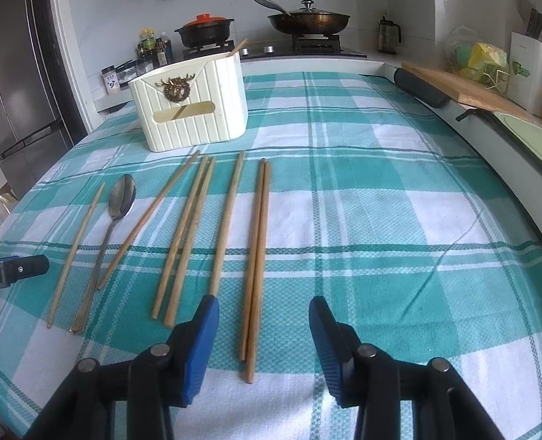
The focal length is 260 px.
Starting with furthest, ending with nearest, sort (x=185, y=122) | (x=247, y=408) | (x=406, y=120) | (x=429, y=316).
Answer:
(x=406, y=120)
(x=185, y=122)
(x=429, y=316)
(x=247, y=408)

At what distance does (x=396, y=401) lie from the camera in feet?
0.155

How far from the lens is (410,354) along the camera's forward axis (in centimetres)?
12.6

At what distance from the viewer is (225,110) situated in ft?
1.096

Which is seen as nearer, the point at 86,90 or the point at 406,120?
the point at 406,120

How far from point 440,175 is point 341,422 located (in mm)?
284

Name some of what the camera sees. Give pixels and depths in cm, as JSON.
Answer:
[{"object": "checked worktop", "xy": [413, 237], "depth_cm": 19.7}]

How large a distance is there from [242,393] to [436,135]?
1.446 feet

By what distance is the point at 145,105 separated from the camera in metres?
0.316

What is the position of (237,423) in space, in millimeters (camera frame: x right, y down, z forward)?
(-18, 112, 107)

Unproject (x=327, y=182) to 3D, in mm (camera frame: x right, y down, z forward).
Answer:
(60, -40, 265)

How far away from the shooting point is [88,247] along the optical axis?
226mm

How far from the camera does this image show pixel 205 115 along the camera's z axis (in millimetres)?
335

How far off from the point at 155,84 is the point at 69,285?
278mm

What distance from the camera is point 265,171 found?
289 mm

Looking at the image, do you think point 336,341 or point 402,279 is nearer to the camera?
point 336,341

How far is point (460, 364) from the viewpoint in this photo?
0.111 m

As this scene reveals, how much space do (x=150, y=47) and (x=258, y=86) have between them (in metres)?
0.841
